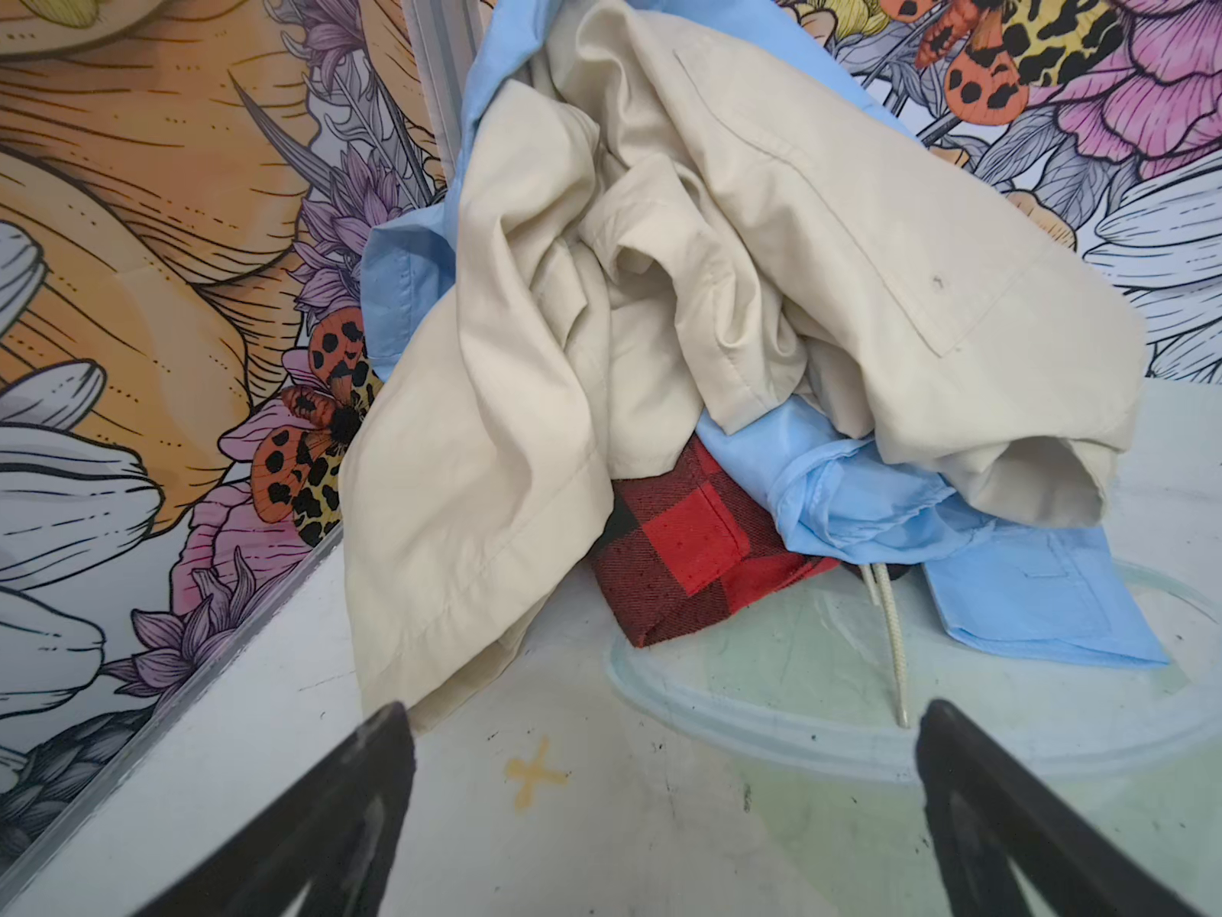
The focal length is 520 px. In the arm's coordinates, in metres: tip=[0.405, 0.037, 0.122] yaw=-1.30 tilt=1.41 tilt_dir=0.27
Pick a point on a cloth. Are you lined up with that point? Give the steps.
Cloth: pixel (688, 555)
Spot straight below the gripper: below the picture
Offset right in the picture ≈ 0.008 m
Offset up in the picture ≈ 0.096 m
Picture right, in the arm's axes = (cos(yaw), sin(yaw)) = (cos(-1.30), sin(-1.30)) = (0.267, -0.964)
Picture up, in the arm's axes = (-sin(yaw), cos(yaw)) = (0.964, 0.267)
Move = offset right · picture right + offset up · picture up = 0.008 · (0.267, -0.964) + 0.096 · (0.964, 0.267) = (0.095, 0.018) m
New position = tip + move = (0.405, 0.037) + (0.095, 0.018) = (0.500, 0.055) m
Distance to move = √(0.095² + 0.018²) = 0.097 m
Lined up (within 0.02 m)? 0.097 ≥ 0.02, so no
